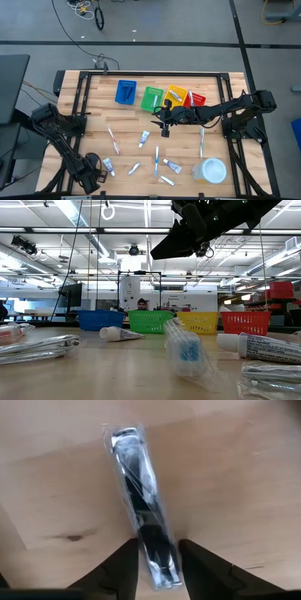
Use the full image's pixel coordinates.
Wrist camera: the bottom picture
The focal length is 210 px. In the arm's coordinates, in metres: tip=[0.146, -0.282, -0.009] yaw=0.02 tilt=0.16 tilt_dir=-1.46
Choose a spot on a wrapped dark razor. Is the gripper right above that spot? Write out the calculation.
Wrapped dark razor: at (143, 518)
Where the gripper would land: (161, 550)
Error right in the image ≈ -0.010 m
Error up in the image ≈ 0.021 m
Image right, in the arm's axes = (cos(yaw), sin(yaw)) = (cos(0.02), sin(0.02)) = (1.000, 0.020)
Image up, in the arm's axes = (-sin(yaw), cos(yaw)) = (-0.020, 1.000)
Move = error right * image right + error up * image up = -0.010 * (1.000, 0.020) + 0.021 * (-0.020, 1.000) = (-0.010, 0.021) m
New position = tip + move = (0.146, -0.282) + (-0.010, 0.021) = (0.136, -0.261) m
Length of the move = sqrt((-0.010)^2 + 0.021^2) = 0.023 m
Lined up (within 0.02 m)? 0.023 >= 0.02, so no
